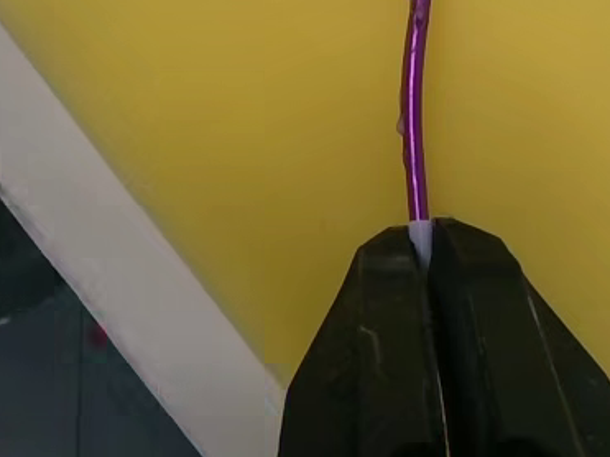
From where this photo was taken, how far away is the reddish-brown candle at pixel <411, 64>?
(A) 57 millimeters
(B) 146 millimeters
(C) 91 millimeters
(C)
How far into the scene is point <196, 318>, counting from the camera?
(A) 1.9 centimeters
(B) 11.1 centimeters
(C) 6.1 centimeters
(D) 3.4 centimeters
(B)
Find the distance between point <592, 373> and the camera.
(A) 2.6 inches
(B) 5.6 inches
(A)
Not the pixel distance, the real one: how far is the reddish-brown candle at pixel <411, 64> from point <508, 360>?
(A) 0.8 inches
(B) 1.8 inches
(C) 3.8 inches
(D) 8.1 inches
(B)
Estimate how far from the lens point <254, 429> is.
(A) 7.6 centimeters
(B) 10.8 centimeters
(B)
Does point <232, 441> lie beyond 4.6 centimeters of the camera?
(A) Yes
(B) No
(A)
